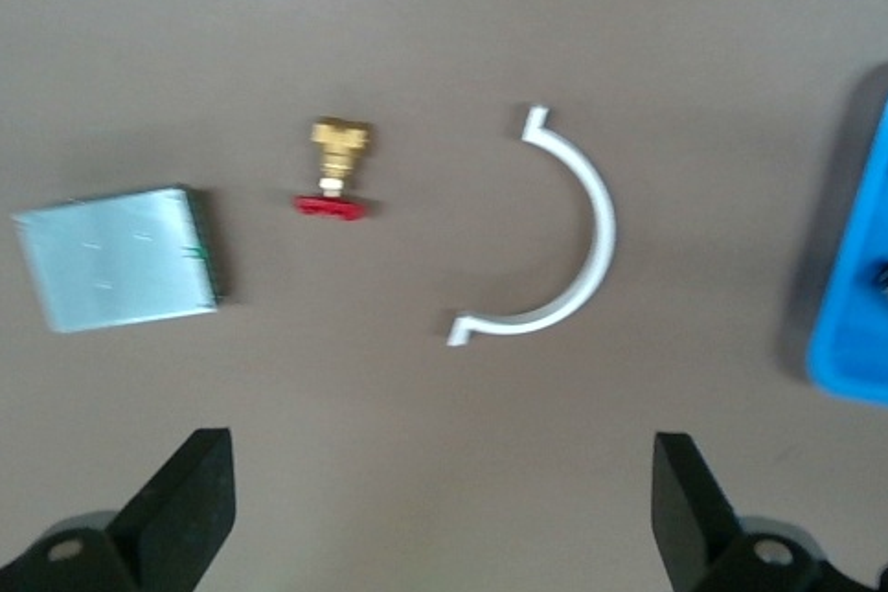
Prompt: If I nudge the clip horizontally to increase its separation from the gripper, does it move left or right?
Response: right

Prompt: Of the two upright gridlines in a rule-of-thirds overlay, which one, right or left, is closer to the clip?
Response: right

